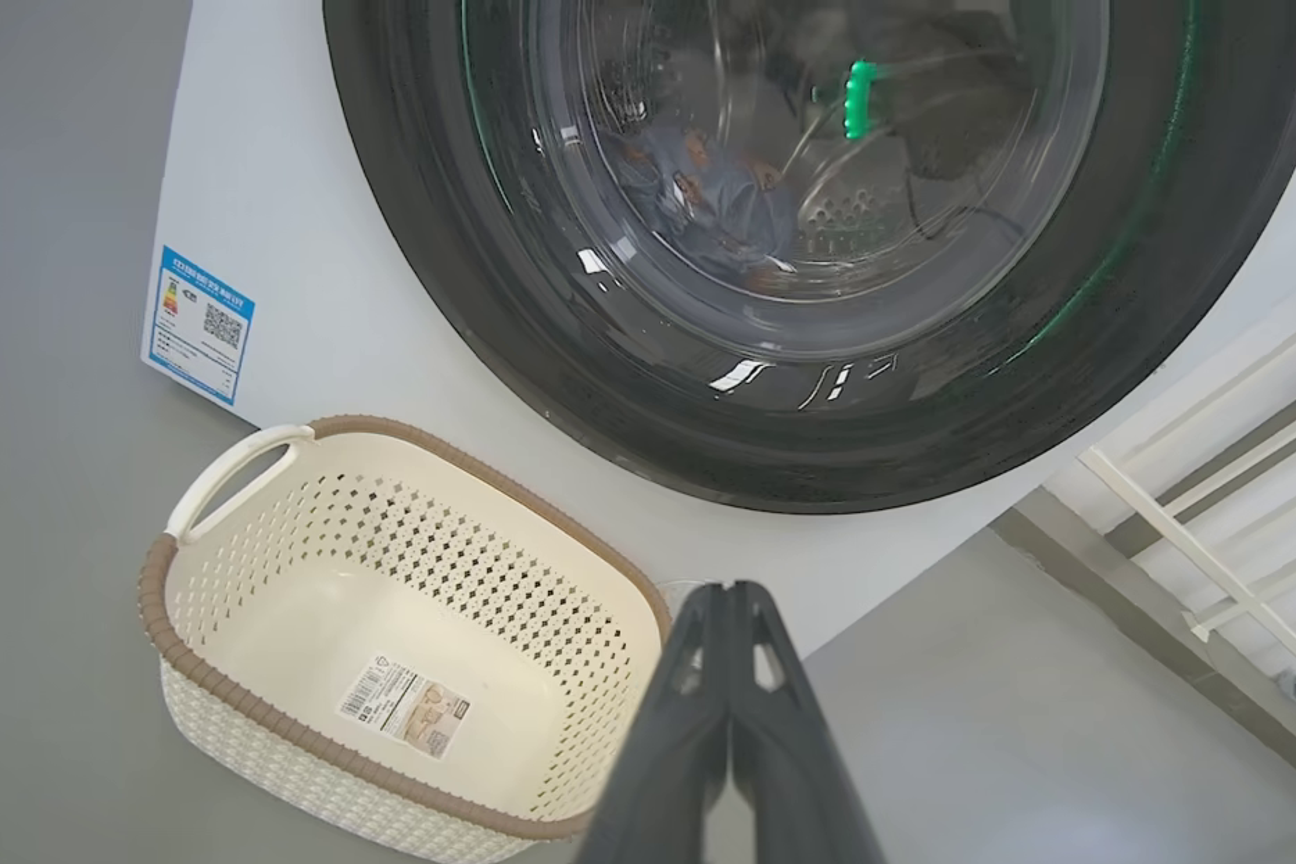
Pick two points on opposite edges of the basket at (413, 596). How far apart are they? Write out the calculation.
Actual size ≈ 23.2 cm
Opposite edges: (306, 810), (480, 463)
Size in the image = √((480 - 306)² + (810 - 463)²) = 388 px
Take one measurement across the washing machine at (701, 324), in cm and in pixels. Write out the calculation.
Actual size ≈ 72.9 cm
Opposite edges: (140, 324), (1248, 324)
Size in the image = 1248 - 140 = 1108 px
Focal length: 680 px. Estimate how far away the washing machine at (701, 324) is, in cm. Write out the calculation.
Distance from the camera = focal length × actual size / size in the image = 680 × 72.9 / 1108 = 44.7 cm
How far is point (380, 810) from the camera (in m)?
0.356
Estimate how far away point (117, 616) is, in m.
0.408
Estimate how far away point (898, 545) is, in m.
0.510
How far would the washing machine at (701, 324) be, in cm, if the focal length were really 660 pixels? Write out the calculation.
Distance from the camera = focal length × actual size / size in the image = 660 × 72.9 / 1108 = 43.4 cm
